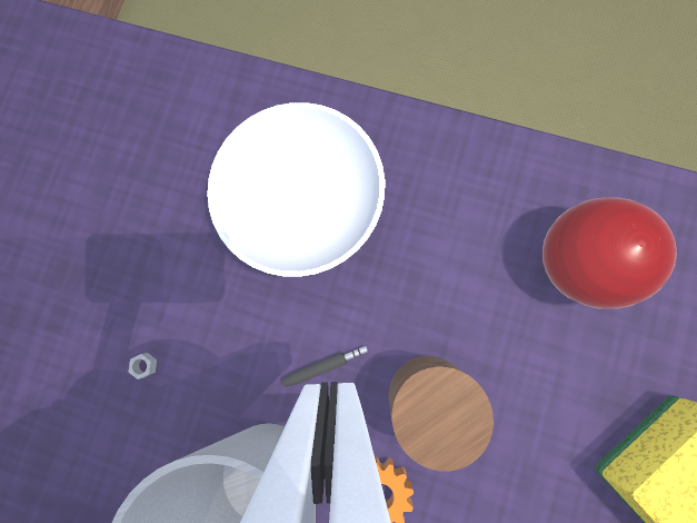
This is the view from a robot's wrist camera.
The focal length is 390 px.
Does the ball at pixel (609,253) lie beyond 0.12 metres of the camera?
A) No
B) Yes
Answer: B)
Let me know whether the nut at pixel (137,369) is farther from the camera than 0.15 metres.
A) No
B) Yes
Answer: B)
Which one is closer up, pixel (172,185) or the cylinder at pixel (439,414)?
A) pixel (172,185)
B) the cylinder at pixel (439,414)
Answer: B)
Is the gap between the camera and the cup at pixel (203,484) smaller than 0.3 metres?
A) Yes
B) No
Answer: A)
Relative to the camera, is pixel (524,92) farther off than the plug at pixel (321,367)?
A) No
B) Yes
Answer: B)
Is the camera more than 0.3 metres away from the bowl at pixel (296,189)?
A) Yes
B) No
Answer: B)
What's the depth to the gear at pixel (398,490)?
A) 0.301 metres
B) 0.208 metres
C) 0.628 metres
D) 0.435 metres
Answer: B)
